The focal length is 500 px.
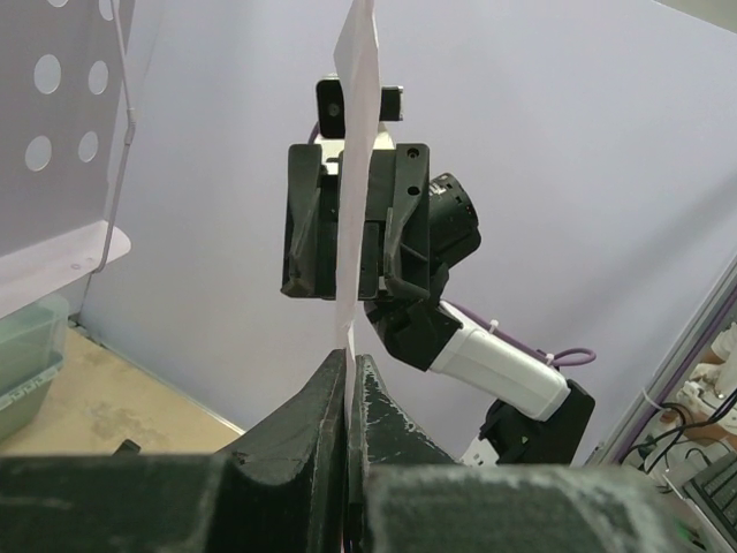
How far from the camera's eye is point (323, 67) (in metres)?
0.817

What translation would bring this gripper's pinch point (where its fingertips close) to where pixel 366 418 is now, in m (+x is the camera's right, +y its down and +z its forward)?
(0.004, 0.001, -0.056)

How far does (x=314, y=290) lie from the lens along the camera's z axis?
30.6cm

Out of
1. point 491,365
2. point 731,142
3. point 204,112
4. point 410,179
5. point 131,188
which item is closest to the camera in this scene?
point 410,179

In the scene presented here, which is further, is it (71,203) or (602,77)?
(602,77)

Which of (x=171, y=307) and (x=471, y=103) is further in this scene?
(x=171, y=307)

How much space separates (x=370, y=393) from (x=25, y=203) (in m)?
0.260

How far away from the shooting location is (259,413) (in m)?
0.979

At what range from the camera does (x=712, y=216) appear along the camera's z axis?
27.40 inches

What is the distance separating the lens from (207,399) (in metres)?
1.008

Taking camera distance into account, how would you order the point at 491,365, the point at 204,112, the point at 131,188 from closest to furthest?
1. the point at 491,365
2. the point at 204,112
3. the point at 131,188

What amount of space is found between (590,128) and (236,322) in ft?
2.275

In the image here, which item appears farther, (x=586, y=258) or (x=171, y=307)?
(x=171, y=307)

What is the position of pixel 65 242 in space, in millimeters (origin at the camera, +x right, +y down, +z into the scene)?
(-189, -21, 310)

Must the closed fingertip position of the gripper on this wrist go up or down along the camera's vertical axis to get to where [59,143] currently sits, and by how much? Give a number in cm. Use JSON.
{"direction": "up", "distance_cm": 10.0}

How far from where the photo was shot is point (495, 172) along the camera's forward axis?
77.0 cm

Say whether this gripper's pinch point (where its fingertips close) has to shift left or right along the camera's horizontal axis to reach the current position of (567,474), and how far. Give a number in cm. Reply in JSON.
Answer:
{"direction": "right", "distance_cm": 1.8}

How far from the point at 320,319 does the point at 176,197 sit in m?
0.360

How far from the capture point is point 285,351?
3.072ft

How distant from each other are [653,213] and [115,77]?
27.76 inches

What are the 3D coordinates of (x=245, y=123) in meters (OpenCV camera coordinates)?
(-0.215, -0.268, 0.875)

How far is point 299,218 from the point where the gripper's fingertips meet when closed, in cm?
15.7

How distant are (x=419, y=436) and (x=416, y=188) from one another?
23.7 centimetres

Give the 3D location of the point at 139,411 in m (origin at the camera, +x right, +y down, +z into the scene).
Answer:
(-0.400, 0.237, 0.871)

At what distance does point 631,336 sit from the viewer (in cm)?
75.6

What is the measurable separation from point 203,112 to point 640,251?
2.520 feet

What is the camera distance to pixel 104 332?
3.471 feet
